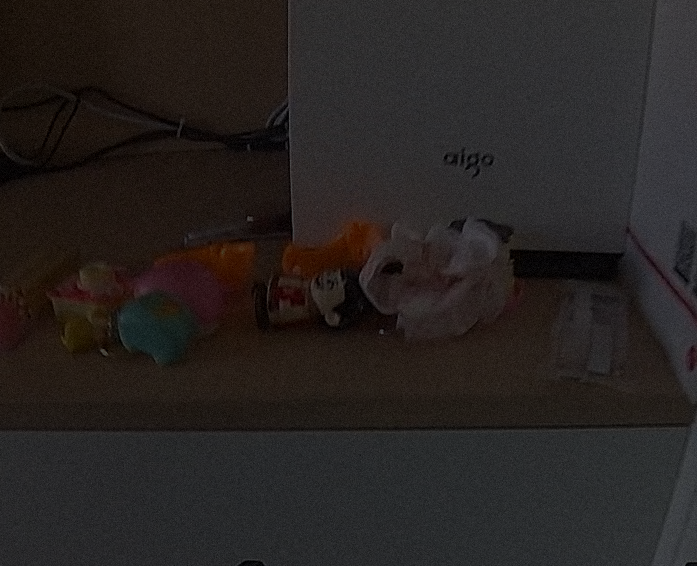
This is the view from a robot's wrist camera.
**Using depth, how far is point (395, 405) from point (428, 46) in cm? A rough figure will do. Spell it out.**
Twenty-one centimetres.

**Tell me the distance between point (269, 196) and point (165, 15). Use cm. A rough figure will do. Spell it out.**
Thirty-three centimetres.

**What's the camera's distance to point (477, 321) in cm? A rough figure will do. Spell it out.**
Thirty-eight centimetres.

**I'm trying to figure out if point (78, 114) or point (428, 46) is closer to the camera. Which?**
Point (428, 46).

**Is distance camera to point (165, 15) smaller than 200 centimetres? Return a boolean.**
True

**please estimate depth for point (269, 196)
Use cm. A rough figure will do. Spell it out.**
Sixty-four centimetres.

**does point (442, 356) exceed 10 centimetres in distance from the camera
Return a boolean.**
True

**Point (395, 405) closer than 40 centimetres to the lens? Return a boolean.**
True

